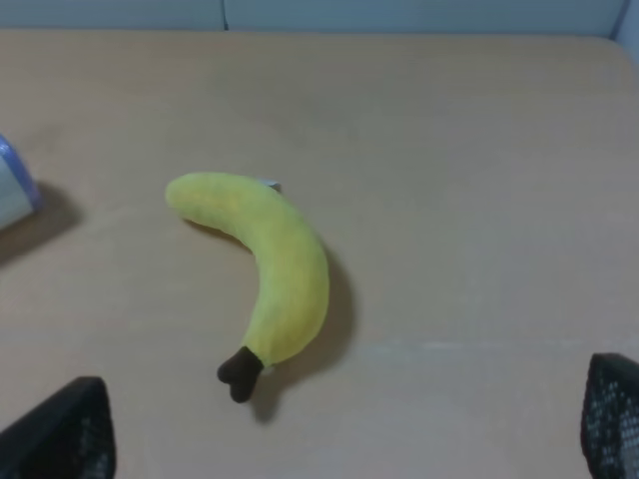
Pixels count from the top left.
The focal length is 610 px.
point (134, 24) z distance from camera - 25.5in
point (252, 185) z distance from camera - 17.2in
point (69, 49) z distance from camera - 24.4in
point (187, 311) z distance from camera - 16.3in
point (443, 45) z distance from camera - 25.3in
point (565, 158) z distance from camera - 20.7in
